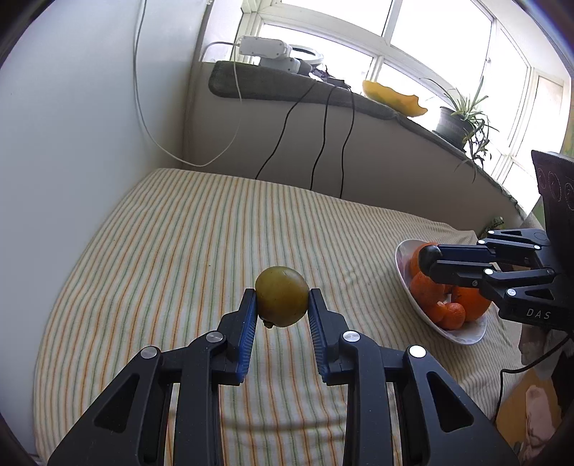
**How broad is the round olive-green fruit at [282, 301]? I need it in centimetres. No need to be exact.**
3 centimetres.

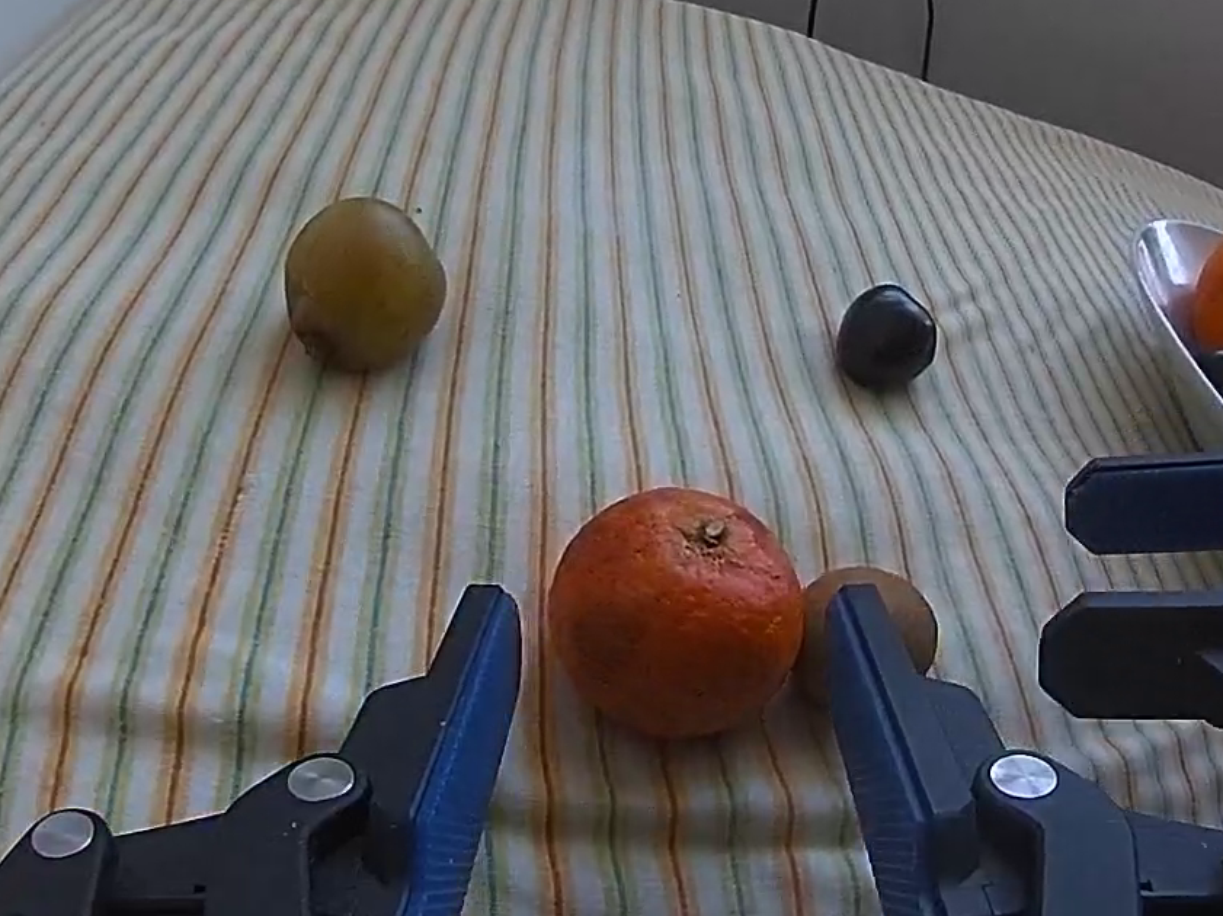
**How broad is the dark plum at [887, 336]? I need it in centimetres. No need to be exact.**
3 centimetres.

